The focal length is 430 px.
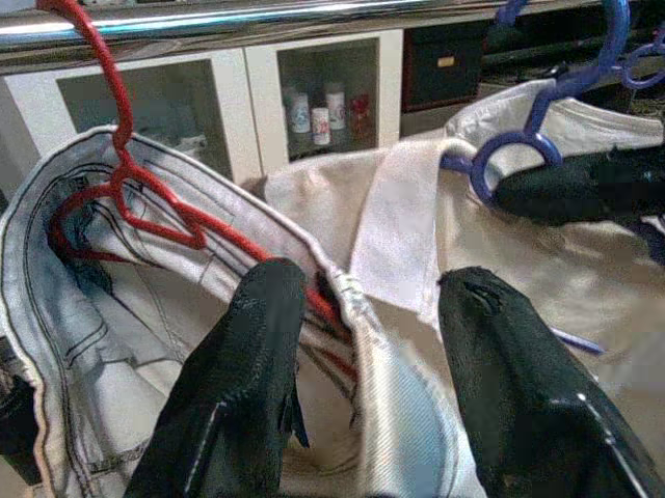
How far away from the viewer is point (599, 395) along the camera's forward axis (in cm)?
6.1

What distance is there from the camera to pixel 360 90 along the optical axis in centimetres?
91.4

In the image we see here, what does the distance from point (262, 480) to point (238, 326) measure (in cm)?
2.6

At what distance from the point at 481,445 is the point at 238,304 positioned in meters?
0.050

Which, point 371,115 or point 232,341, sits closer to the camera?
point 232,341

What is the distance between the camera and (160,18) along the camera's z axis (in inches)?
6.38

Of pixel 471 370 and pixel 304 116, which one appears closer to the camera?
pixel 471 370

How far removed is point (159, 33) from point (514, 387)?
0.175m

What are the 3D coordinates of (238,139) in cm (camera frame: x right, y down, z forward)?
(-18.8, -21.5, 82.2)

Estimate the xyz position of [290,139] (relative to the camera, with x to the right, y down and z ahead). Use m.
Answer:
(-0.096, -0.236, 0.905)

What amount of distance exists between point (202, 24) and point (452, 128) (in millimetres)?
328

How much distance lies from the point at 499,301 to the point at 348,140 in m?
0.913

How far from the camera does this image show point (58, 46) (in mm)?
147

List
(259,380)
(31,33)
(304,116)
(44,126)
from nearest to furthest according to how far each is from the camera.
(259,380) → (31,33) → (44,126) → (304,116)

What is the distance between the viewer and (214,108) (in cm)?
79.9

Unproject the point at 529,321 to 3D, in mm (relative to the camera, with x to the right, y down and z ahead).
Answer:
(33, 12, 73)

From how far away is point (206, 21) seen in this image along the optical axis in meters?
0.171

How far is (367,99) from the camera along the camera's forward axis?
0.913 metres

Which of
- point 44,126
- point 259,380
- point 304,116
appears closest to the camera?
point 259,380

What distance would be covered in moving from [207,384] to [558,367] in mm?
52

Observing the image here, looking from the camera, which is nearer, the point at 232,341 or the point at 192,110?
the point at 232,341

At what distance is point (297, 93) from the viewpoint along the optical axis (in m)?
0.886

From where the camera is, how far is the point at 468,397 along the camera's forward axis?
82 mm
